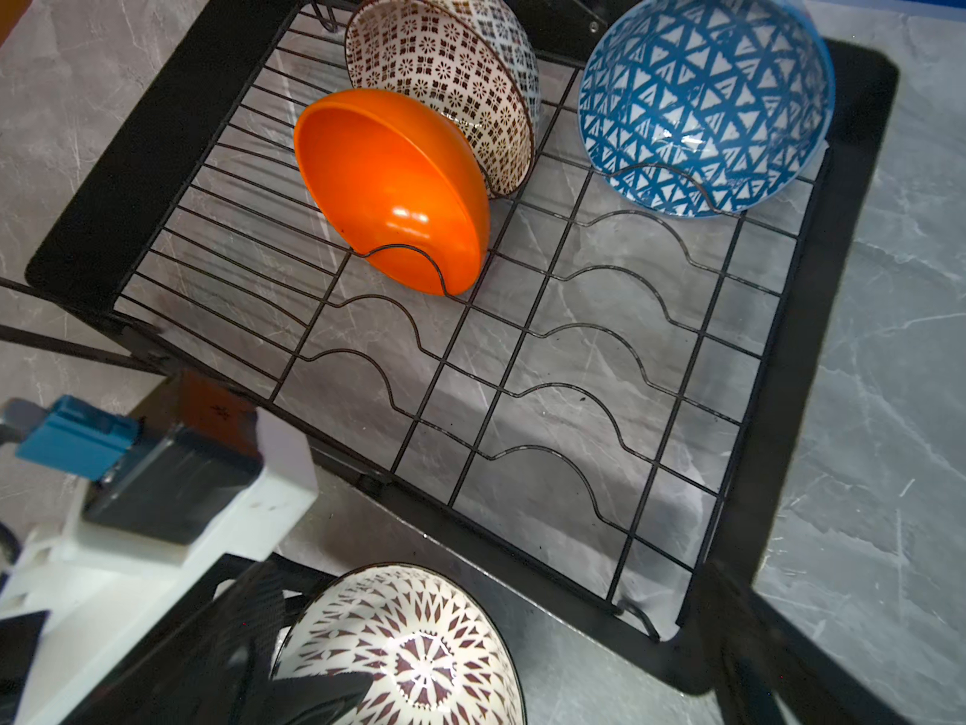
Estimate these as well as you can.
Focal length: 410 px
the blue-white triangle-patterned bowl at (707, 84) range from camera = 231 mm
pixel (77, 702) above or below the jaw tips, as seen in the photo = below
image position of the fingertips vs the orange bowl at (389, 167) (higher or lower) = lower
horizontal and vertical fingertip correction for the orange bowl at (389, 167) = left: 56 mm, up: 71 mm
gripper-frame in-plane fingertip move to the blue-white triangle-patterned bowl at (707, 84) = right: 125 mm, up: 110 mm
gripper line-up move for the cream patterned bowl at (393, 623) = left: 52 mm, down: 134 mm
